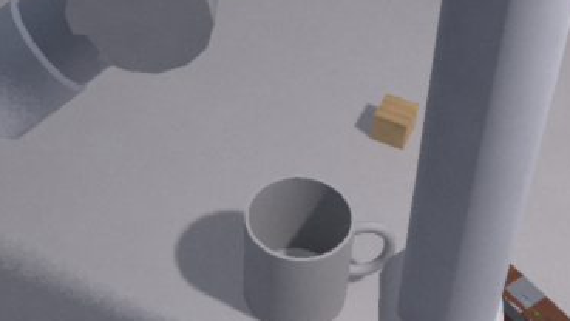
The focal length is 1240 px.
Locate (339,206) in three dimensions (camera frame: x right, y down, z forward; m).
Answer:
(0.043, 0.036, 0.993)

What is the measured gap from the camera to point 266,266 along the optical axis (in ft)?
3.130

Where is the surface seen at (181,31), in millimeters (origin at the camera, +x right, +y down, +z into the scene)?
(-55, -68, 656)

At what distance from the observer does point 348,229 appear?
98.7 centimetres

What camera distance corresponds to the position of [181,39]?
25.98 inches

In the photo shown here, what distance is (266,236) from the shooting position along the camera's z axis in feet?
3.394

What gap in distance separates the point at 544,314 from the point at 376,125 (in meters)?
0.275

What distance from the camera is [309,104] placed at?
1.182 meters

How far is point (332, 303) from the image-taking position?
99.6 centimetres

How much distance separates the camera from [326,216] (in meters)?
1.015

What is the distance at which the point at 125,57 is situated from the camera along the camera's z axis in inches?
26.48

